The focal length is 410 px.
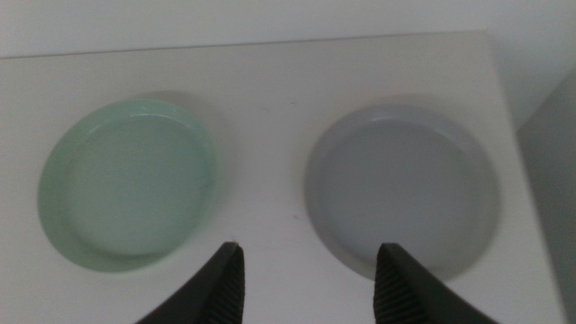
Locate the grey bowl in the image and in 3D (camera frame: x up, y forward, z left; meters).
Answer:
[400, 189], at (-0.029, 0.416, -0.115)

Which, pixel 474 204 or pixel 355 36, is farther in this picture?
pixel 355 36

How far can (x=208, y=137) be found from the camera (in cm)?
44.1

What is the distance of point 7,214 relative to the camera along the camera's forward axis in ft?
1.405

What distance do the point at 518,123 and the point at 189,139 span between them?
0.574 meters

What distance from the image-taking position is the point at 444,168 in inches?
16.50

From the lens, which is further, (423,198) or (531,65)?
(531,65)

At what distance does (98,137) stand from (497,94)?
0.444m

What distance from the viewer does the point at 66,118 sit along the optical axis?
0.468 metres

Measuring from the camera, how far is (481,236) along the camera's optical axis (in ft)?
1.267

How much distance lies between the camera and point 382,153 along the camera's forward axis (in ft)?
1.416

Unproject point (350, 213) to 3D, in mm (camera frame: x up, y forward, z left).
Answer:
(-53, 410, -63)

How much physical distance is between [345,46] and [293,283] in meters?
0.281

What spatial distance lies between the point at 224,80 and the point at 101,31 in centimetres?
15.9

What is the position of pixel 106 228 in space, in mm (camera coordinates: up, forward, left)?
(-69, 419, 186)

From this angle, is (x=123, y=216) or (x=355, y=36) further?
(x=355, y=36)

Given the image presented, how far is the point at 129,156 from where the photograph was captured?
44.5 cm

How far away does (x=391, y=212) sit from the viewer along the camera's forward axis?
1.336 feet

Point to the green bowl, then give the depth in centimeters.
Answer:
(126, 184), 43.3 centimeters
